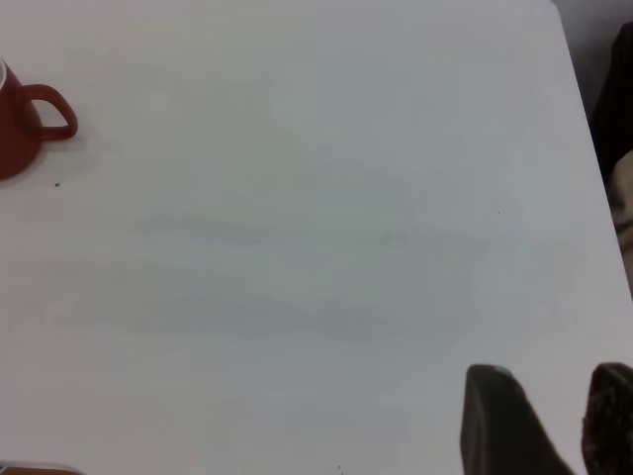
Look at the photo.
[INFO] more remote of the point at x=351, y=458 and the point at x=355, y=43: The point at x=355, y=43
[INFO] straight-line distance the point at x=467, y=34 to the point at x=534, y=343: 36.0 centimetres
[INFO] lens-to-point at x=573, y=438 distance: 45.4 centimetres
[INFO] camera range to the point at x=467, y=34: 66.9 centimetres
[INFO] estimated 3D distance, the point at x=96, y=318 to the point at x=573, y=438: 37.8 centimetres
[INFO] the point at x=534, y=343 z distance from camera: 49.0 centimetres
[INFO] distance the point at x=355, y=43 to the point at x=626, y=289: 36.4 centimetres
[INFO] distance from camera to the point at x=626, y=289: 52.0 centimetres
